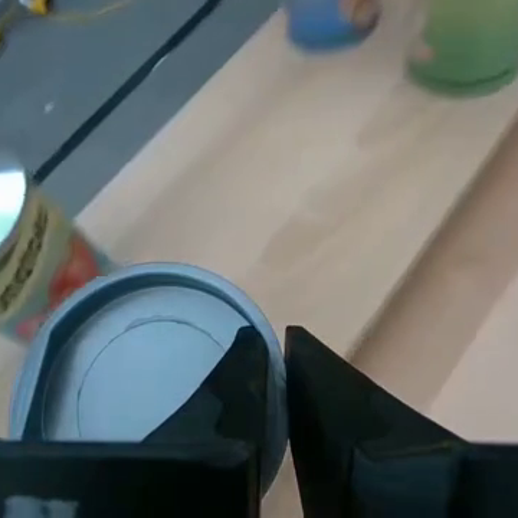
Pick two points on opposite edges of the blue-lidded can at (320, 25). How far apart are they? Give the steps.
True size ≈ 5.8 cm
Edges: (288, 25), (374, 25)
Apparent size = 374 - 288 = 86 px
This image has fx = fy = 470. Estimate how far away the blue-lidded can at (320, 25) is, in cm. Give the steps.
Distance = focal length * true size / apparent size = 470 * 5.8 / 86 = 31.7 cm
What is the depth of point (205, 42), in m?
1.86
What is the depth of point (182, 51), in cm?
186.8
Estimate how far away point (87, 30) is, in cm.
215.1
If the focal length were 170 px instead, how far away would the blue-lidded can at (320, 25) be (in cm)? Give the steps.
Distance = focal length * true size / apparent size = 170 * 5.8 / 86 = 11.5 cm
